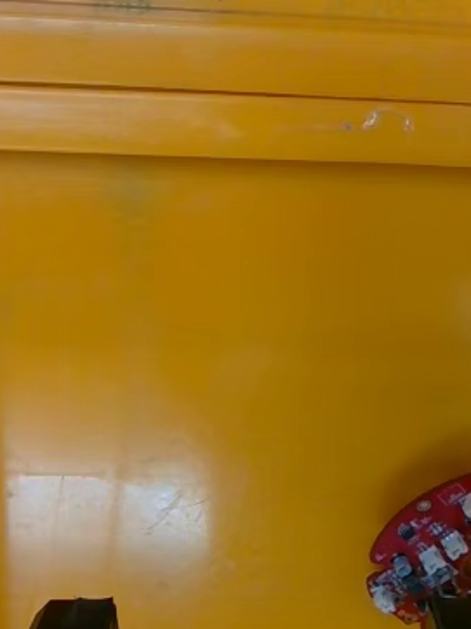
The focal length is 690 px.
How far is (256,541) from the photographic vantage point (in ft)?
0.954

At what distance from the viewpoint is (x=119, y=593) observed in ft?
0.993

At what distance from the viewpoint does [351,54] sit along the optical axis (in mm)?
158

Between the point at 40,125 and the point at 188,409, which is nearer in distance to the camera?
the point at 40,125

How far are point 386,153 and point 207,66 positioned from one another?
0.048 meters

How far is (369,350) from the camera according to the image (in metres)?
0.257

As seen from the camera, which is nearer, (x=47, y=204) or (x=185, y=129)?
(x=185, y=129)

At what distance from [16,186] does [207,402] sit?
10.5cm

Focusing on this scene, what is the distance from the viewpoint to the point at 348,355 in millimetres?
258

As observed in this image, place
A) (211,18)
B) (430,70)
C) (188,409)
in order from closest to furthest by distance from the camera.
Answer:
(430,70) → (211,18) → (188,409)

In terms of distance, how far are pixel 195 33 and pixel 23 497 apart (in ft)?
0.668

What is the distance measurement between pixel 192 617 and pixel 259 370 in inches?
4.96

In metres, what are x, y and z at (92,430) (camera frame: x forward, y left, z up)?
(0.271, 0.055, -0.045)

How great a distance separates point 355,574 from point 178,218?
0.571 feet

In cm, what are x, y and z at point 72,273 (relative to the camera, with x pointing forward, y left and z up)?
(24.7, 5.8, 1.5)

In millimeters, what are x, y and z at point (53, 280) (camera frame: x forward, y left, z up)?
(248, 65, 12)

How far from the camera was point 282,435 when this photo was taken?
0.271 meters

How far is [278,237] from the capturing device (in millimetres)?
240

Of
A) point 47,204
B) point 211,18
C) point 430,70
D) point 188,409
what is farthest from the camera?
point 188,409

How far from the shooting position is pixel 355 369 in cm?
26.0

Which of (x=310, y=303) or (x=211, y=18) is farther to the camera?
(x=310, y=303)

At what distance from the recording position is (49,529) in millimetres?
290
